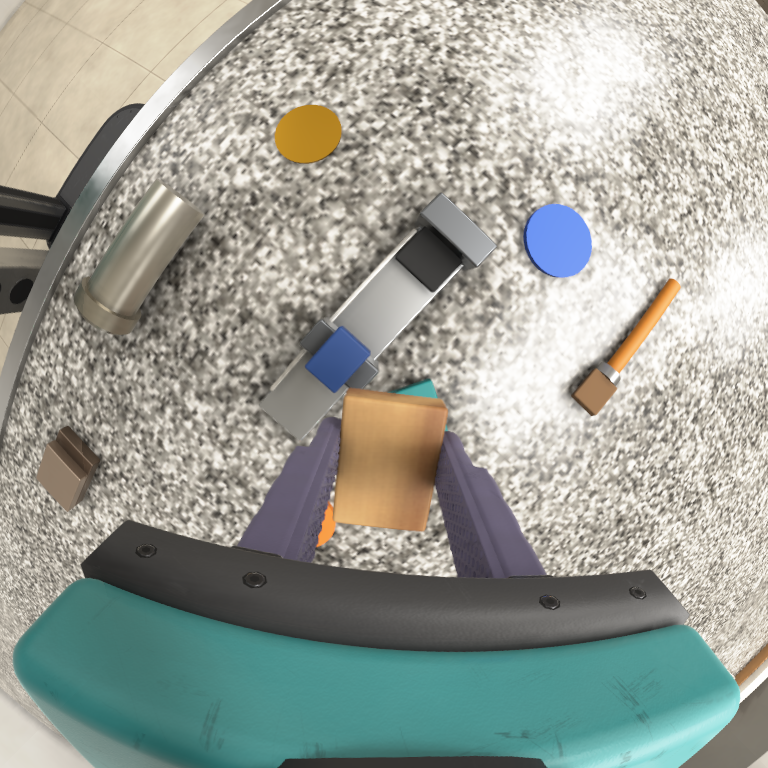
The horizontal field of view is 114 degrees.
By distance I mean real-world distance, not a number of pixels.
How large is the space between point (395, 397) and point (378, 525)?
68 millimetres

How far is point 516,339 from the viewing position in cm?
33.3

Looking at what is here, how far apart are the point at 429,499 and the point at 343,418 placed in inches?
2.39

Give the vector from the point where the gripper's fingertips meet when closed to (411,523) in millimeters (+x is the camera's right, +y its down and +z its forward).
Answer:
(12, 40, -12)

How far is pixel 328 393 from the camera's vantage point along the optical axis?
12.73 inches

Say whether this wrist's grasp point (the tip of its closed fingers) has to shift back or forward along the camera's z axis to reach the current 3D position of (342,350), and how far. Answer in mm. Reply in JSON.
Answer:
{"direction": "forward", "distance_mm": 66}

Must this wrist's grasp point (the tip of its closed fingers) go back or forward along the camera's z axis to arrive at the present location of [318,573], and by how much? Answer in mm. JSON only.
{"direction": "back", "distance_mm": 136}

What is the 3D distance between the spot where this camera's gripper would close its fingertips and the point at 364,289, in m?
0.15

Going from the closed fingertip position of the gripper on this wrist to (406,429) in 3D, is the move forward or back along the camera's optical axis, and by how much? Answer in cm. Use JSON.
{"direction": "back", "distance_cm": 2.3}

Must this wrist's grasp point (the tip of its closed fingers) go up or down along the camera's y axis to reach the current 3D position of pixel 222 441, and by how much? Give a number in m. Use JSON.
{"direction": "down", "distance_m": 0.022}

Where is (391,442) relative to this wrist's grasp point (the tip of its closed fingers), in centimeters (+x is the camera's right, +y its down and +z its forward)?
(0.1, -0.5, -2.1)

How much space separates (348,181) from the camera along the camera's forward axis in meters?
0.30

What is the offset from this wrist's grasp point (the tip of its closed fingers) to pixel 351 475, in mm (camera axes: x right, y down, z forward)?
(-19, 12, -18)

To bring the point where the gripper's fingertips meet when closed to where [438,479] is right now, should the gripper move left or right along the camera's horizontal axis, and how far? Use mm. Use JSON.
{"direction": "right", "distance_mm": 24}

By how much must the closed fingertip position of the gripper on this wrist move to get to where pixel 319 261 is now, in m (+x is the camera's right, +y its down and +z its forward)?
(-0.057, -0.137, 0.109)

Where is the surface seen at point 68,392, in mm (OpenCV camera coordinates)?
(-353, 10, 333)

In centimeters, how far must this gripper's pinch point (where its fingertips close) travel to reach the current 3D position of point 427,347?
14.7

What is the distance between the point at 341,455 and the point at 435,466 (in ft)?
0.15

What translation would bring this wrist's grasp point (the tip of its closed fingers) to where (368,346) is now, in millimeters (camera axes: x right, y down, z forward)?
(-15, -64, 110)

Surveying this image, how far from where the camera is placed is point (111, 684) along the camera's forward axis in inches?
1.27
